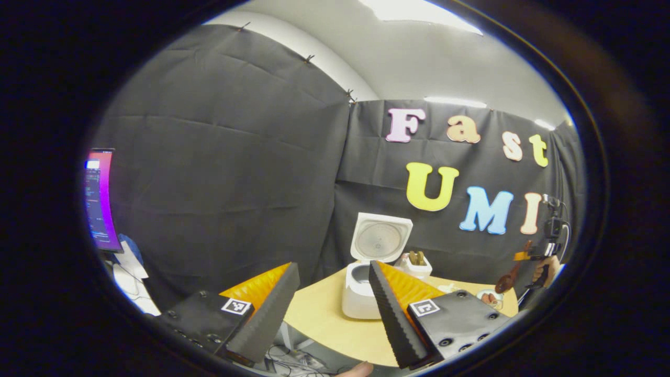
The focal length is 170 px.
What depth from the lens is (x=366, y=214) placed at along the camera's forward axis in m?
0.707

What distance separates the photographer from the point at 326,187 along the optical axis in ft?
4.151

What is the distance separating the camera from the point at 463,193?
85.2 centimetres

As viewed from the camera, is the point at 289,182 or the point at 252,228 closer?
the point at 252,228

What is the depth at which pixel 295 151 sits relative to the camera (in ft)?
3.197

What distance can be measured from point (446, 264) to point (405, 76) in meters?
3.051

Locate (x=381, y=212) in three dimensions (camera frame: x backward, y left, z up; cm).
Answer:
(-113.9, -32.8, -17.4)

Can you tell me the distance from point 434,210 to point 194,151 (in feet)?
4.420

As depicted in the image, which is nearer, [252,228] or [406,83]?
[252,228]

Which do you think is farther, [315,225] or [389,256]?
[315,225]

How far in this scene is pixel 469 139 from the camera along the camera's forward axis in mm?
848

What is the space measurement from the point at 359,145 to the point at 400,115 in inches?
18.27

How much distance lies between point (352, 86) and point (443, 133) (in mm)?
1964

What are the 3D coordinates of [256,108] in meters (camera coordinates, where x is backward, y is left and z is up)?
(-0.690, 0.400, 0.479)

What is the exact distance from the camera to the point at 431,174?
3.260 ft

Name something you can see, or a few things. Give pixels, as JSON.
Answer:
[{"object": "spoon", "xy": [507, 280]}, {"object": "monitor", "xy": [100, 199]}, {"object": "cooker", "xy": [366, 283]}]

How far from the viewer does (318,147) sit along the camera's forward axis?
3.773ft

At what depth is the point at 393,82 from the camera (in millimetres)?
2327
